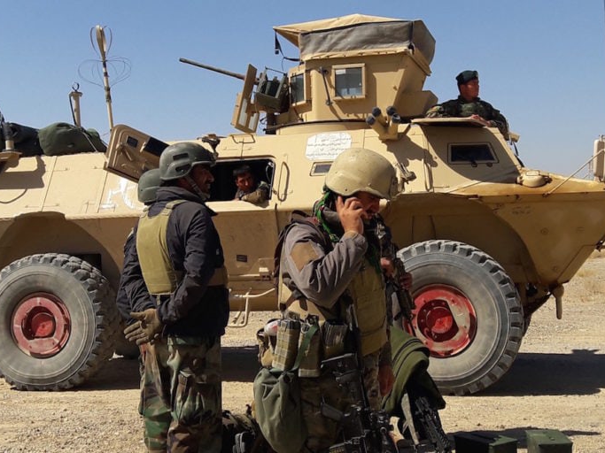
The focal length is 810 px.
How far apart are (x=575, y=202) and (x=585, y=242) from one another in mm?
398

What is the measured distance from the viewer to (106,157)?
776 centimetres

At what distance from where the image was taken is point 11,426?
607 cm

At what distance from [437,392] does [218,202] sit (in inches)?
148

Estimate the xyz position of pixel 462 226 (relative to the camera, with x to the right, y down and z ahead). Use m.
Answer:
(1.50, 0.00, 7.58)

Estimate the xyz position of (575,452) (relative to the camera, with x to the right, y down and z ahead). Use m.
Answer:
(1.67, 1.39, 4.97)

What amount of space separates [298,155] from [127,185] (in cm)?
175

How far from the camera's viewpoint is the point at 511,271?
753 cm

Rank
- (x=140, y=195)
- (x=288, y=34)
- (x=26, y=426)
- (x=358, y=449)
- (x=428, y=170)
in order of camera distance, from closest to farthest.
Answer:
(x=358, y=449) < (x=140, y=195) < (x=26, y=426) < (x=428, y=170) < (x=288, y=34)

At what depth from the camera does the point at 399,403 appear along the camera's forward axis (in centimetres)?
449

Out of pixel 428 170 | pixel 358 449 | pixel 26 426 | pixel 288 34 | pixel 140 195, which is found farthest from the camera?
pixel 288 34

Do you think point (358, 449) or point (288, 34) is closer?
point (358, 449)

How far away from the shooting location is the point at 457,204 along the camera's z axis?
736 centimetres

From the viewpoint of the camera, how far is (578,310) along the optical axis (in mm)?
13577

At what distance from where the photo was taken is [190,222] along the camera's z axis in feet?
13.4

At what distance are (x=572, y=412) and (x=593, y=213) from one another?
5.95 feet

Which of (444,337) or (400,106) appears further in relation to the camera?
(400,106)

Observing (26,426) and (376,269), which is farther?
(26,426)

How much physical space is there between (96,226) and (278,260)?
478 centimetres

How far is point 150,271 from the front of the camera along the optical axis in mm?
4240

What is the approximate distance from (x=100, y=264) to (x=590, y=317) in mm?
7750

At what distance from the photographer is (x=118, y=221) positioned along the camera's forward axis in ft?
26.0

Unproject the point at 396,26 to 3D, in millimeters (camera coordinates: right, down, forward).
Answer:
(962, -2047, 8330)
